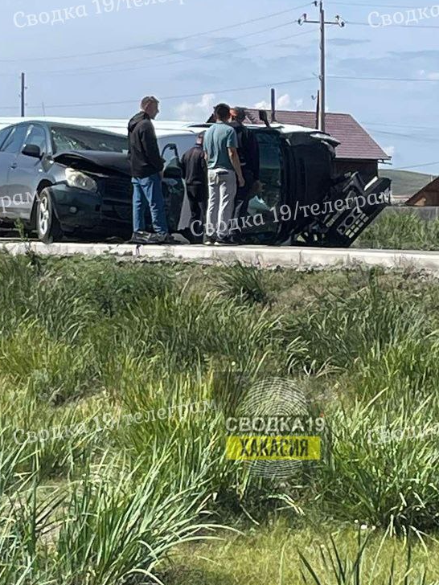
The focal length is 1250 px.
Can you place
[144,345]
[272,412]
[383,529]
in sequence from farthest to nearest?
[144,345] > [272,412] > [383,529]

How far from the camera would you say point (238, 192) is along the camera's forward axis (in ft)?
48.5

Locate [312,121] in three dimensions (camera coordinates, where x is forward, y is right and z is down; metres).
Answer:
(76.11, 5.69, -10.47)

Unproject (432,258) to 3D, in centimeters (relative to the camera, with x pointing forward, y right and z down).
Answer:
(1125, 193, -31)

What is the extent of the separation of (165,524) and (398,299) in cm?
588

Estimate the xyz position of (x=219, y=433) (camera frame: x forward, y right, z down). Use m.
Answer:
(6.51, 0.00, 0.73)

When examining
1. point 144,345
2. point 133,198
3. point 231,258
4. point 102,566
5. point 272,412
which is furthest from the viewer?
point 133,198

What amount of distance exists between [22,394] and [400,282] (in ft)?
13.5

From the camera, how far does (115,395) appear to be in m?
8.58

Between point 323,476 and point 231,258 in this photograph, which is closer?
point 323,476

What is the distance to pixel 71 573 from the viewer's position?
4711 mm

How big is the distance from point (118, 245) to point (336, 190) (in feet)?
11.8

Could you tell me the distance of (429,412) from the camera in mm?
7471

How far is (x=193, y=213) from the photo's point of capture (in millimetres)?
15293

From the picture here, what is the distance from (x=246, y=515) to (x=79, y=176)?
30.6 feet

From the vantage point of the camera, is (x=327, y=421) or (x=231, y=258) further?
(x=231, y=258)

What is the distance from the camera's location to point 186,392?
7.29m

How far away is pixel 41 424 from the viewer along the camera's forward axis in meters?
7.29

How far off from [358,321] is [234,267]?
1887 millimetres

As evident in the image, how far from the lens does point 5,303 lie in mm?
11709

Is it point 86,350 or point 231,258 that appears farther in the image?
point 231,258

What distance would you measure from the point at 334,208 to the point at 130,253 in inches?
146

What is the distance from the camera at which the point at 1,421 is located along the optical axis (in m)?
6.86
